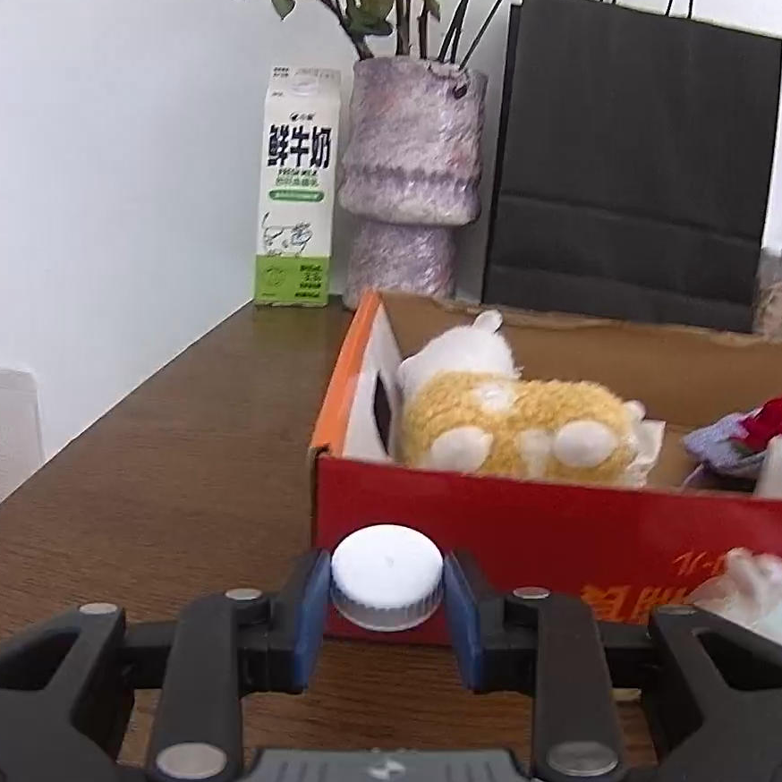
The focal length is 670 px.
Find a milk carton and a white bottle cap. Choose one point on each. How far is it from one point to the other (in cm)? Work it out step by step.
Milk carton: pixel (302, 103), depth ≈ 56.9 cm
White bottle cap: pixel (386, 571), depth ≈ 13.3 cm
Difference across the image ≈ 31.8 cm
Depth difference = 56.9 - 13.3 = 43.6 cm
Total distance = √(difference across the image² + depth difference²) = √(31.8² + 43.6²) = 54.0 cm
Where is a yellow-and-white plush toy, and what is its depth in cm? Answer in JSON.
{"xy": [471, 418], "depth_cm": 27.1}
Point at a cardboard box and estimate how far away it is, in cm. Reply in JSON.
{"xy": [630, 551], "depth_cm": 19.5}
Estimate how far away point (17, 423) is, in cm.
84.3
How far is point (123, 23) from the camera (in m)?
0.636
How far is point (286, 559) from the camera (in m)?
0.262
